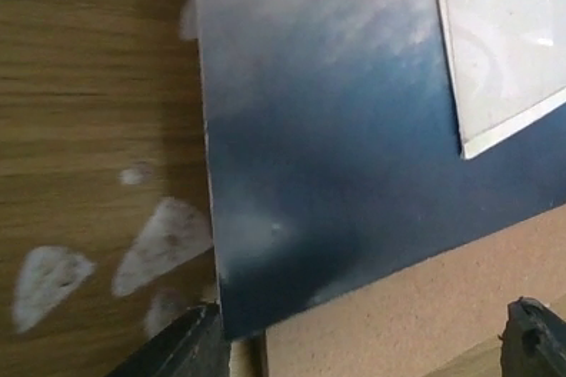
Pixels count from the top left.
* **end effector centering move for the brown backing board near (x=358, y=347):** left 0.001 metres, down 0.017 metres
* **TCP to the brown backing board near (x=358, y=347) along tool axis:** 0.013 metres
